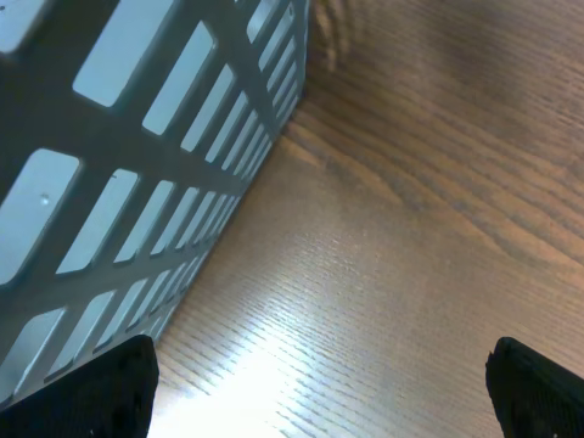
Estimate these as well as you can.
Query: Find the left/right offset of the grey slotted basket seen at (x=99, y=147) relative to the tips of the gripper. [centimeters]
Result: Around 4cm left.
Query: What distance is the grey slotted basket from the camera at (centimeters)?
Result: Somewhere near 7cm.
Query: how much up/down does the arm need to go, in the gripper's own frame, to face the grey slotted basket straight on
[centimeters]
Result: 5cm up.
